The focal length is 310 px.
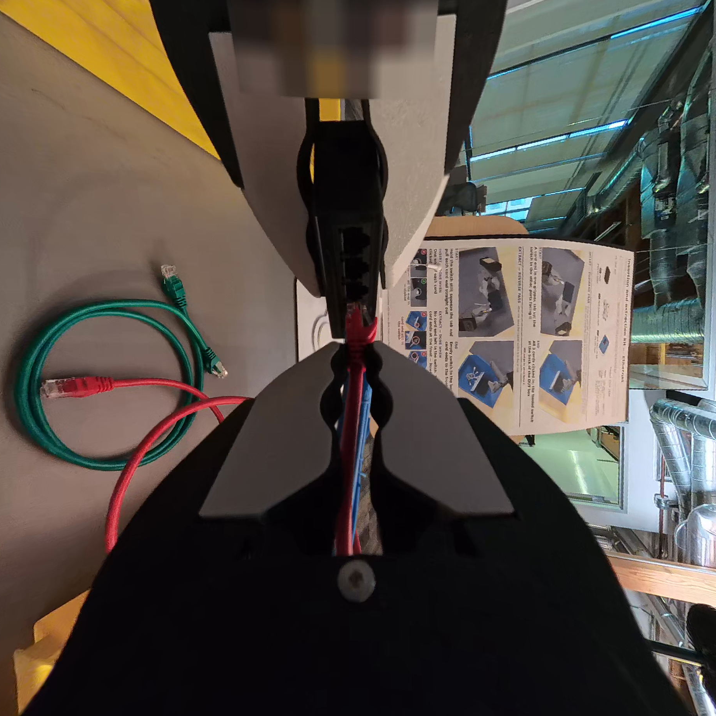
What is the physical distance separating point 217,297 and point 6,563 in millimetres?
263

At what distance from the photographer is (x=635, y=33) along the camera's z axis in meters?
2.978

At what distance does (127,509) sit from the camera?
0.268 meters

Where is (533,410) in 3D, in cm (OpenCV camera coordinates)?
(26.0, 7.8, 45.5)

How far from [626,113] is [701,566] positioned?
16.599 ft

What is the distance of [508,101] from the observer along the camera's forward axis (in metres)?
3.781

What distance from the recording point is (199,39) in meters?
0.091

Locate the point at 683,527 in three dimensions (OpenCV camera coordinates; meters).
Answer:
(2.593, 1.354, 2.422)

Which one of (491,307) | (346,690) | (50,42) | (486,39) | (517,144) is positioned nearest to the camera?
(346,690)

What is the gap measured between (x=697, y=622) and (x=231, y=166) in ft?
7.759

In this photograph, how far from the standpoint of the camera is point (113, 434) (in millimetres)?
258

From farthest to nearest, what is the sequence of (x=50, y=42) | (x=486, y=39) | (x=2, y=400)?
(x=50, y=42) → (x=2, y=400) → (x=486, y=39)

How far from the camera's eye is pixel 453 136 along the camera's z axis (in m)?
0.108

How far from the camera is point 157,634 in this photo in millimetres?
44

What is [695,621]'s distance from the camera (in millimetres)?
1372

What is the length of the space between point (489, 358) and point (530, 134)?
547.8cm

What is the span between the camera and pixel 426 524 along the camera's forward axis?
0.216 ft

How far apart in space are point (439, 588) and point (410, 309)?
41.9 centimetres

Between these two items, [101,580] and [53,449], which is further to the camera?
[53,449]

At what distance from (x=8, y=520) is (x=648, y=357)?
17.194 ft

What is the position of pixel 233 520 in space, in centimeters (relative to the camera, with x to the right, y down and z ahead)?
(-2.5, 3.3, 6.3)

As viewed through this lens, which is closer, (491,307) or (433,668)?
(433,668)

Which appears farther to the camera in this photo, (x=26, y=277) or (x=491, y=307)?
(x=491, y=307)
